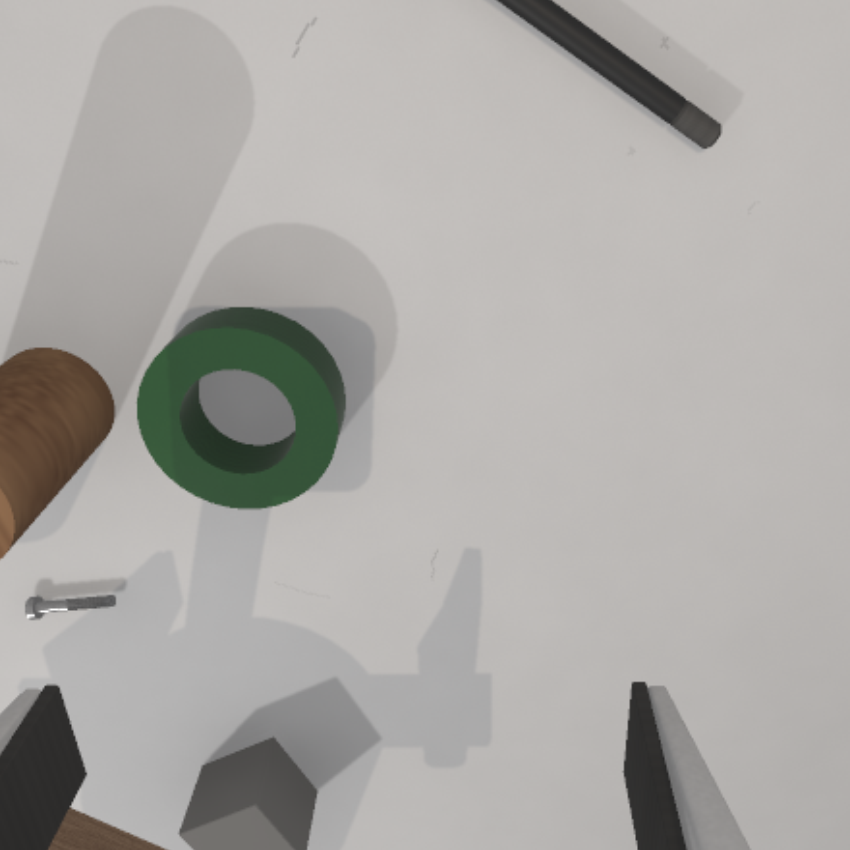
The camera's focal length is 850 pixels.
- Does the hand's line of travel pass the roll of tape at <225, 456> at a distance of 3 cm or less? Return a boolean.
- false
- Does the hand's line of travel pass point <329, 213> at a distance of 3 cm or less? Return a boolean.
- false
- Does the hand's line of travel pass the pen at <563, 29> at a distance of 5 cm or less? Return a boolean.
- false
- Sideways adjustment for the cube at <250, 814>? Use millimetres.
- left 60 mm
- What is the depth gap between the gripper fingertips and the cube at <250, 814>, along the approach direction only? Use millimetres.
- 111 mm
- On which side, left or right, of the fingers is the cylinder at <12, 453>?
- left
